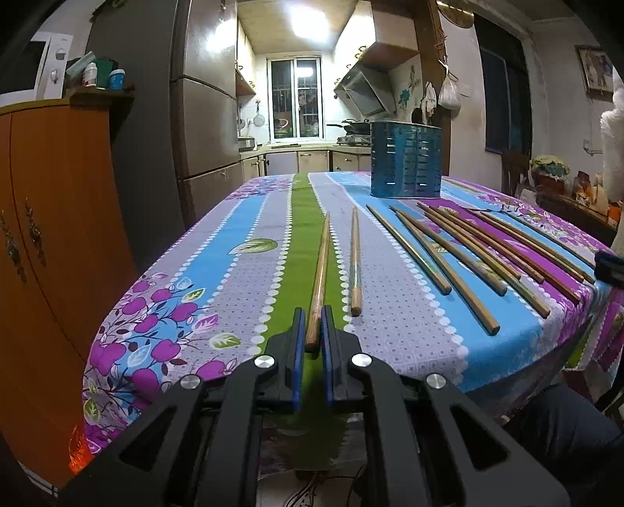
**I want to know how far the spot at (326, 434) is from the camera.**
9.2 cm

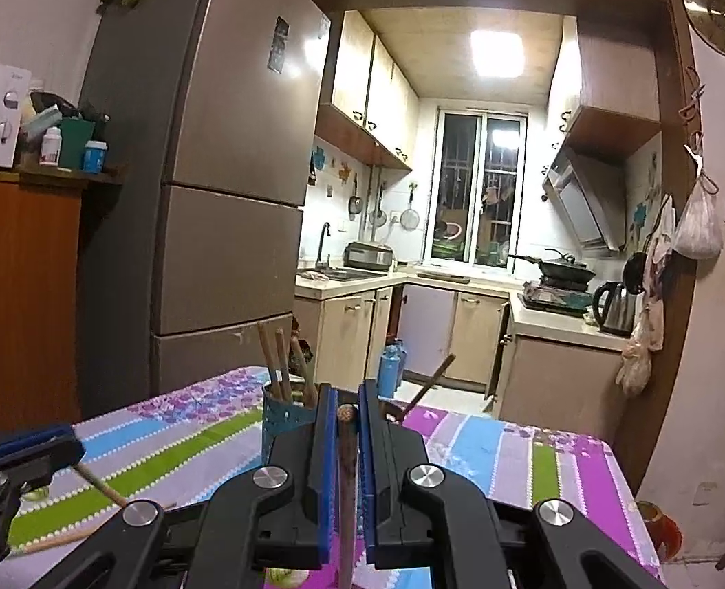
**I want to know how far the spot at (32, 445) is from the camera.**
14.4 cm

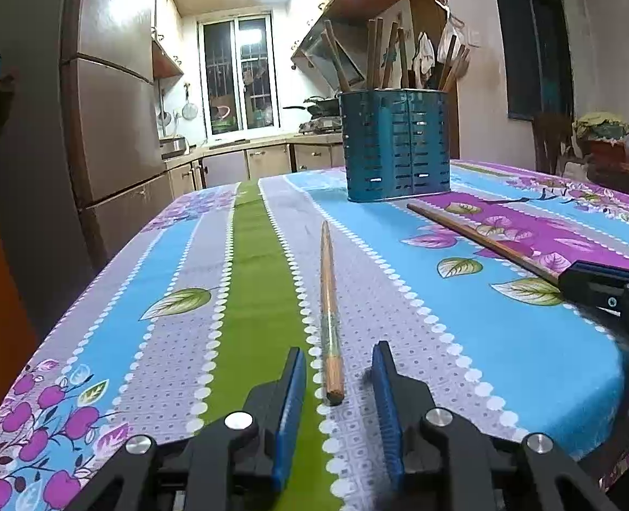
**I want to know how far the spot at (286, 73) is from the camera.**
315.7 cm

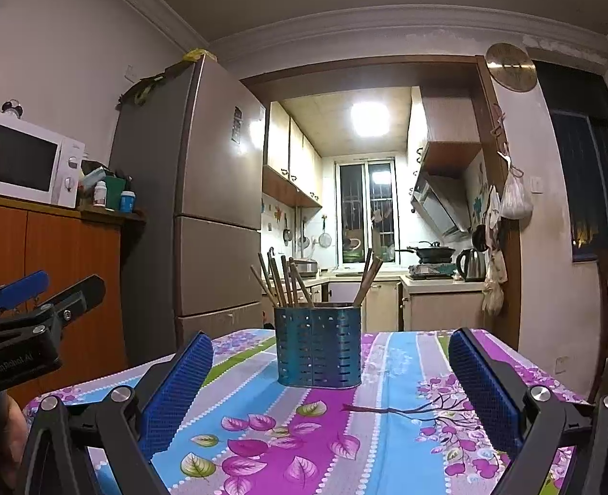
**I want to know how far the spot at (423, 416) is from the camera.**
31.7 cm

